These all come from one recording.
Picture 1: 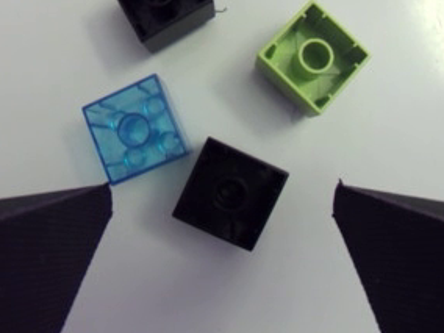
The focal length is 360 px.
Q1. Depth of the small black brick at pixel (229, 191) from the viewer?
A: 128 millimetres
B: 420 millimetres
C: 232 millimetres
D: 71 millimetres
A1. A

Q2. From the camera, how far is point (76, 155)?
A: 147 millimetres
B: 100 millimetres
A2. A

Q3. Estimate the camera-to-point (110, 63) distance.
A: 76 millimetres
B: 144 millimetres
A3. B

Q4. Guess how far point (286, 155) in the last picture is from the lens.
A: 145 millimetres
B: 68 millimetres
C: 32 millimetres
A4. A

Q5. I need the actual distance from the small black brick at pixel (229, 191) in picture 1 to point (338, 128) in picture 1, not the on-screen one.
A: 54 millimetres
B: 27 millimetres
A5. A

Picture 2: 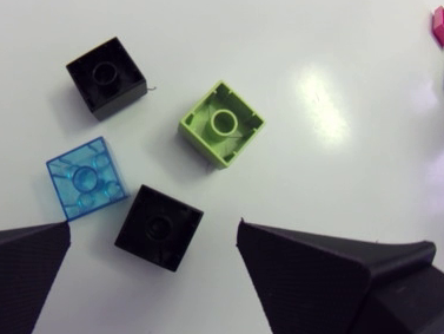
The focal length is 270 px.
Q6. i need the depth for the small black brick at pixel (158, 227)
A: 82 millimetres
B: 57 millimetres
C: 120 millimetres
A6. C

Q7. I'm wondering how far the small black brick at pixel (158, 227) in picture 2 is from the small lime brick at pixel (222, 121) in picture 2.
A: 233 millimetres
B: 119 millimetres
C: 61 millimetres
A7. C

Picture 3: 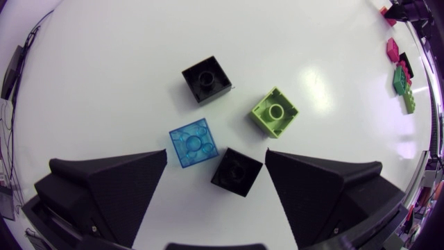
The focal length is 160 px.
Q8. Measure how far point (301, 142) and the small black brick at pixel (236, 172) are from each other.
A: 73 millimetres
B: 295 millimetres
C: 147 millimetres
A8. A

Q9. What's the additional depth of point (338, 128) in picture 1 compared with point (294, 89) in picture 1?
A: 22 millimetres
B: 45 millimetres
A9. A

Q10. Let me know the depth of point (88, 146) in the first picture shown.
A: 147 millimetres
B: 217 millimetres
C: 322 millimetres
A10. A

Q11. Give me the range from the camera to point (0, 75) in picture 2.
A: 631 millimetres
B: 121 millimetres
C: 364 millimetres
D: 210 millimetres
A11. B

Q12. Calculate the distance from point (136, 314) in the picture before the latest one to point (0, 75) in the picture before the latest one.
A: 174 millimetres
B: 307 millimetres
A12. A

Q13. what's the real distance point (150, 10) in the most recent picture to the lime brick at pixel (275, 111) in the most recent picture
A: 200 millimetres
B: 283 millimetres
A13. A

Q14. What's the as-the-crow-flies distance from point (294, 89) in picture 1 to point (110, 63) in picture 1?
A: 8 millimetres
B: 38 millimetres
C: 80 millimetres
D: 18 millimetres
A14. C

